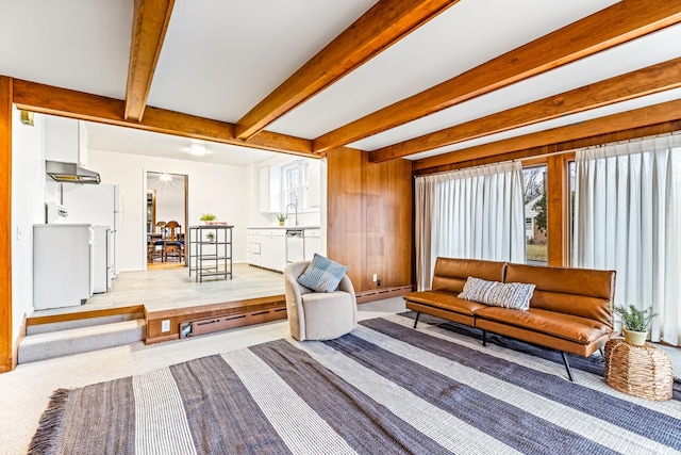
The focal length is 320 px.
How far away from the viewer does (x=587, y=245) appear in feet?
12.2

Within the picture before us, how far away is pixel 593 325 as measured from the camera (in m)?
2.70

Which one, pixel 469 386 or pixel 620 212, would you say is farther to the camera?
pixel 620 212

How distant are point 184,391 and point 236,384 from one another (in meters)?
0.36

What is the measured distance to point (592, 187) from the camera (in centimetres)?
370

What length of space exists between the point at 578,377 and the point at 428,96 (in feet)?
8.69

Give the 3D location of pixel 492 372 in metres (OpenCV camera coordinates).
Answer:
(1.25, 1.19, 2.66)

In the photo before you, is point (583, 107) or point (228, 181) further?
point (228, 181)

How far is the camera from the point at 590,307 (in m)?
2.88

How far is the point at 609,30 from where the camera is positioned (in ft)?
5.99

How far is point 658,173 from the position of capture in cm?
327

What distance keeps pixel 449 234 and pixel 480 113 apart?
7.34 ft

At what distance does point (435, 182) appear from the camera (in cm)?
555

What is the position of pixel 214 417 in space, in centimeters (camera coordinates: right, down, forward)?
(-79, 119, 203)

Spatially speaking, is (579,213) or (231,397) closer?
(231,397)

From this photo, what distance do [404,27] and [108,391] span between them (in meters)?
3.11

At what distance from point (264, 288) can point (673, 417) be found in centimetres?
425

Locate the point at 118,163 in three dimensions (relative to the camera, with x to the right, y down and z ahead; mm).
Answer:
(-4412, -1270, 6430)

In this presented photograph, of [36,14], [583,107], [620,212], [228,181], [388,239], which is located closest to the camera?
[36,14]

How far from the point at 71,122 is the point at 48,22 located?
2.59 meters

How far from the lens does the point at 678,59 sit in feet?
7.66

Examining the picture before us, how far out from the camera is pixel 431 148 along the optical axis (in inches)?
175

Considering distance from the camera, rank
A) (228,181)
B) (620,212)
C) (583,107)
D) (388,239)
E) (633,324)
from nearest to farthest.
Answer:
(633,324) → (583,107) → (620,212) → (388,239) → (228,181)
